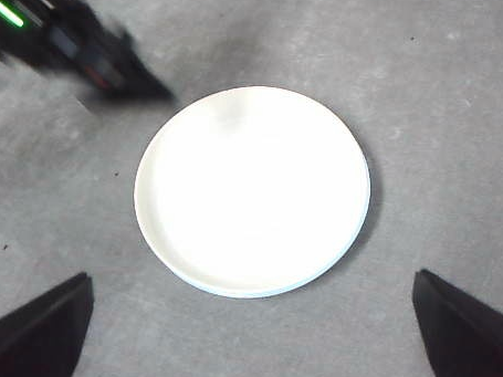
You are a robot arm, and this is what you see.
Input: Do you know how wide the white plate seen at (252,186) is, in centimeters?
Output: 20.1 centimeters
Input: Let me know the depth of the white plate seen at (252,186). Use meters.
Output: 0.459 meters
